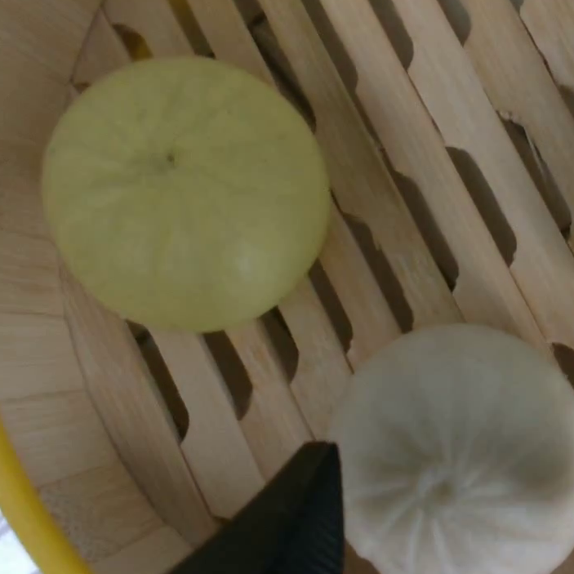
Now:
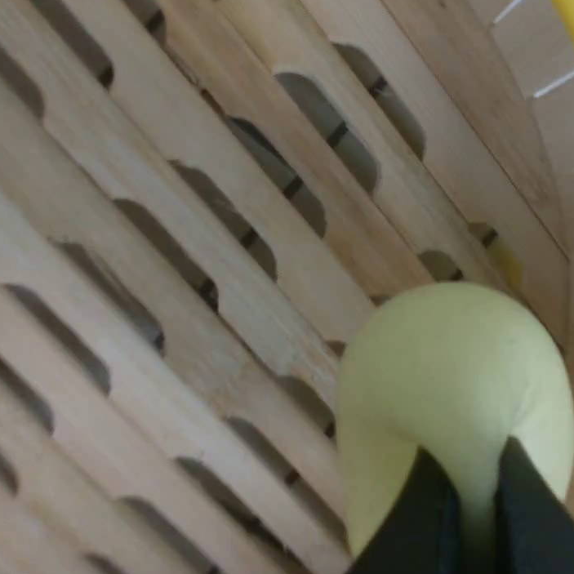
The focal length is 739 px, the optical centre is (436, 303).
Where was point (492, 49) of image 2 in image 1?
out of view
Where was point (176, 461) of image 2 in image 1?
[550, 345]
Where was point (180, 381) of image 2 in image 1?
[573, 268]
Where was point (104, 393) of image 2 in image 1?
[507, 263]
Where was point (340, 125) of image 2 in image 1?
out of view
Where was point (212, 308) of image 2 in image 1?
out of view
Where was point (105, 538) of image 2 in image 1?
hidden
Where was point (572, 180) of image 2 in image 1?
out of view
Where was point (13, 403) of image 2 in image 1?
[428, 253]
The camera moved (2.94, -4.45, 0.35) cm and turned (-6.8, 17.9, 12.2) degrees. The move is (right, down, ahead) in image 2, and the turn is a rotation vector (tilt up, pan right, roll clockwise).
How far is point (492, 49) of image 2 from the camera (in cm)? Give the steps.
Same point in image 1: out of view, so can't triangulate
Depth by eye ~ 15.4 cm
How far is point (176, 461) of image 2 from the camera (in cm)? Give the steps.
Same point in image 1: (550, 345)
Lens distortion: small
Corrected for the turn = (550, 345) rotated by (6.8, -17.9, -12.2) degrees = (316, 257)
Parallax in y = 257 - 461 = -204 px
Pixels from centre = 257 - 303 = -46 px
Depth = (focal length * move down - pixels from centre * move ahead) / parallax = (739 * (-4.45) - (-46) * 0.35) / (-204) = (-3288.55 - (-16.1)) / (-204) = -3272.45 / (-204) = 16.0 cm
